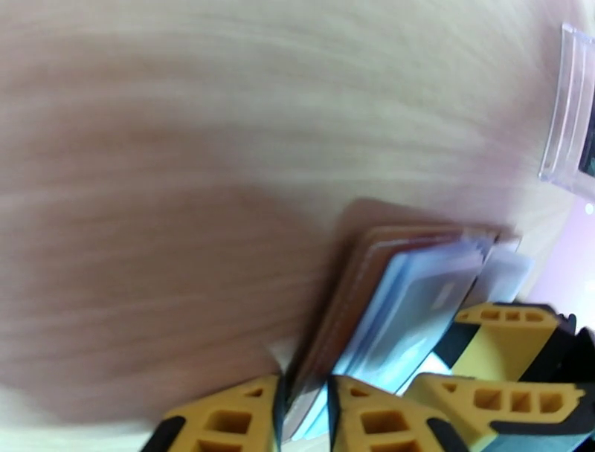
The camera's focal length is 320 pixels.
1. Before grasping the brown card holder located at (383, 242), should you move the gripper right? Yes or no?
Yes
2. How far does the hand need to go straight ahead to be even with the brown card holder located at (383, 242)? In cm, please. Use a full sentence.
The approach-axis offset between the TCP and the brown card holder located at (383, 242) is 0.5 centimeters.
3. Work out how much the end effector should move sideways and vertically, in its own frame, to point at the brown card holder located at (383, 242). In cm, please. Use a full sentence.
To center the brown card holder located at (383, 242) on the tool axis, the gripper moves 1.7 centimeters to the right and 4.9 centimeters up.
